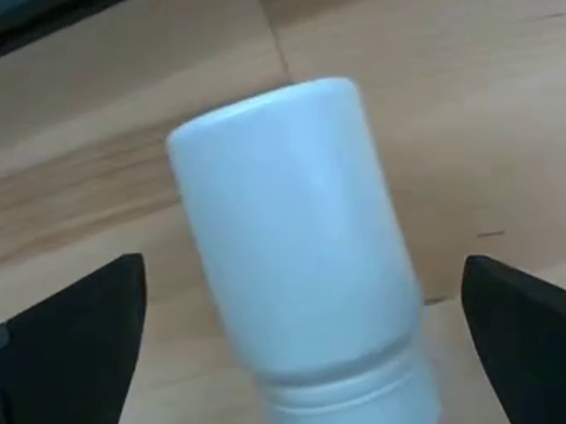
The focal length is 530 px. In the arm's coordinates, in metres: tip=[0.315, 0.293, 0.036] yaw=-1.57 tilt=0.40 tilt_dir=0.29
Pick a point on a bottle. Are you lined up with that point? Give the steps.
Bottle: at (301, 263)
Going straight down, the gripper lands at: (307, 278)
Error right in the picture ≈ 0.000 m
Error up in the picture ≈ 0.004 m
Picture right, in the arm's axes = (cos(yaw), sin(yaw)) = (cos(-1.57), sin(-1.57)) = (0.001, -1.000)
Picture up, in the arm's axes = (-sin(yaw), cos(yaw)) = (1.000, 0.001)
Move = error right × picture right + error up × picture up = 0.000 × (0.001, -1.000) + 0.004 × (1.000, 0.001) = (0.004, 0.000) m
Target = tip + move = (0.315, 0.293) + (0.004, 0.000) = (0.319, 0.293) m
Distance to move = √(0.004² + 0.000²) = 0.004 m
Lined up (within 0.02 m)? 0.004 < 0.02, so yes
